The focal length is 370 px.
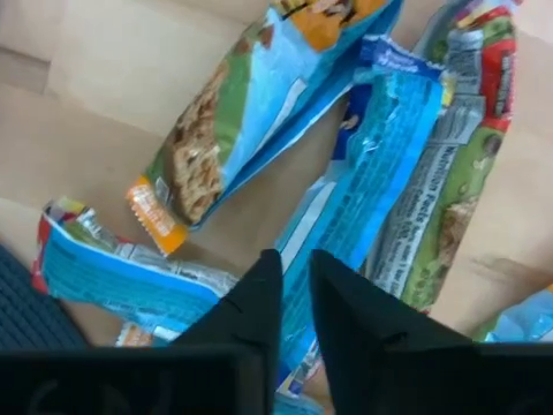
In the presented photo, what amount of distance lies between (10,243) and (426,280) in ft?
0.545

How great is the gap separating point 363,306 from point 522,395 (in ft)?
0.121

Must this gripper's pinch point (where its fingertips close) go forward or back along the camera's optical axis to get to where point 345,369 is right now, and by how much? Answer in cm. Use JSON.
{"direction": "back", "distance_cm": 3.1}

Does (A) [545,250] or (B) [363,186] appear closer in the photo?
(B) [363,186]

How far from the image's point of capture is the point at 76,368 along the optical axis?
0.033 meters

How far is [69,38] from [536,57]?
0.599 feet

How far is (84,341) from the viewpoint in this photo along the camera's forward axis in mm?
160

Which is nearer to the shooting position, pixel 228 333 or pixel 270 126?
pixel 228 333

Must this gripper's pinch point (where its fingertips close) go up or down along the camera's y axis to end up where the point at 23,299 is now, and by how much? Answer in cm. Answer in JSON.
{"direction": "down", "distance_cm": 2.0}

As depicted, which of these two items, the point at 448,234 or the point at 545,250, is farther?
the point at 545,250

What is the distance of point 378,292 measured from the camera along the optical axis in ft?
0.258

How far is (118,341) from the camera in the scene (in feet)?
0.512

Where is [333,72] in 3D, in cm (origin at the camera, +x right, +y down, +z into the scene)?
(2.1, -5.0, 13.8)

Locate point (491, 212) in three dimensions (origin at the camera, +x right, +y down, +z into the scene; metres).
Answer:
(0.093, 0.002, 0.163)

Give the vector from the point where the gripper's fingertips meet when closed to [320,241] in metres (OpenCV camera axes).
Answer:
(0.007, -0.007, 0.019)

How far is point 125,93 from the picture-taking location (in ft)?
0.468

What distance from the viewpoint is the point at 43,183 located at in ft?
0.482

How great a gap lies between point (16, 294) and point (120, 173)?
67mm

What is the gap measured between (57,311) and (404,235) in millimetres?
145

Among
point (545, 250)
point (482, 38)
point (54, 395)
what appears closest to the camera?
point (54, 395)

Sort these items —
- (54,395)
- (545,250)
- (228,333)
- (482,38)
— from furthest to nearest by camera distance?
(545,250) → (482,38) → (228,333) → (54,395)

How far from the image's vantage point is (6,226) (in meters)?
0.149

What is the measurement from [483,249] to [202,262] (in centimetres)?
12.3

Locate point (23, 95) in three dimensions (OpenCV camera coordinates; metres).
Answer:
(-0.097, -0.043, 0.140)

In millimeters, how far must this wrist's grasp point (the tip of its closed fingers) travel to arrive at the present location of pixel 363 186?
36

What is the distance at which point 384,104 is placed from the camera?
12.5 cm

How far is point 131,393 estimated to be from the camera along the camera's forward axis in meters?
0.034
